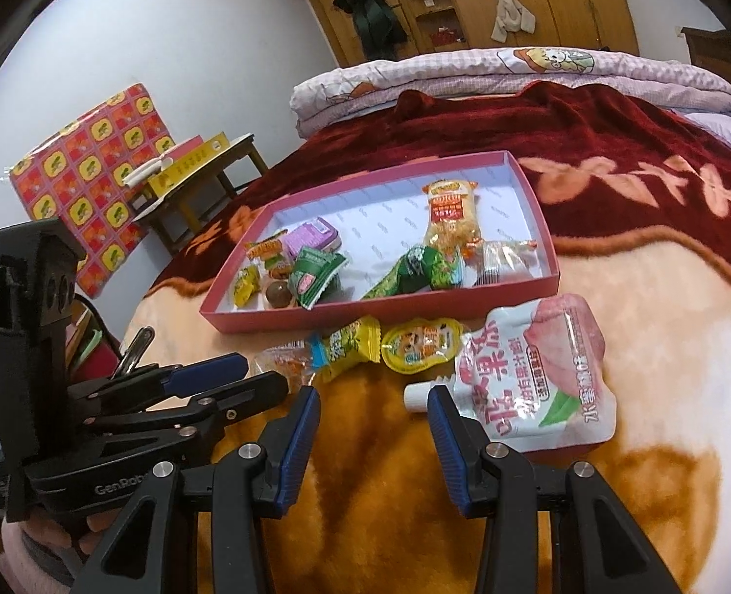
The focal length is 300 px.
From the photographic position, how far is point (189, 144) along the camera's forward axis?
1.185 m

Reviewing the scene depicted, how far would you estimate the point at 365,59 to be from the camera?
8.425ft

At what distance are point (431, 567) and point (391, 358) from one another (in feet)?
0.374

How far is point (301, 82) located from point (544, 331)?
2.937m

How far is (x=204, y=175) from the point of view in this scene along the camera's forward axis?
1.097 meters

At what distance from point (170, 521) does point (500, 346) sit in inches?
5.50

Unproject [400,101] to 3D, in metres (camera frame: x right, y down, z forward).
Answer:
(0.085, -0.509, 0.661)

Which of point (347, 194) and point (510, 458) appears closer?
point (510, 458)

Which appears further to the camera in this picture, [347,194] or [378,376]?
[347,194]

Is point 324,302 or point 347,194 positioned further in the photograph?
point 347,194

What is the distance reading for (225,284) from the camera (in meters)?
0.276

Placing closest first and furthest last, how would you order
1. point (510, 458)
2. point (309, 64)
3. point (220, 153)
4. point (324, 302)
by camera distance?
point (510, 458) < point (324, 302) < point (220, 153) < point (309, 64)

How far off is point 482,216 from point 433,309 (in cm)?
11.7

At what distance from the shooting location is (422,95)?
2.159 ft

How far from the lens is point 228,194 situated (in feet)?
5.278

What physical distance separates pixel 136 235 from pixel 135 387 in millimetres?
1434

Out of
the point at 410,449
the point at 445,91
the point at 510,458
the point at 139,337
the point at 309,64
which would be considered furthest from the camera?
the point at 309,64

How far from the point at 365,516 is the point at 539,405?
0.099m

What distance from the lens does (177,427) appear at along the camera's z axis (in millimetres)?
89

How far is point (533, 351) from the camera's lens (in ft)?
0.380

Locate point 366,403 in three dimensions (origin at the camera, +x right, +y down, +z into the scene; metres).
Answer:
(0.000, 0.061, 0.166)

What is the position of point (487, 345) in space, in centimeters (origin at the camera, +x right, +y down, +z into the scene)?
(5.7, 2.2, 13.2)

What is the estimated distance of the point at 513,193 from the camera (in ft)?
0.803
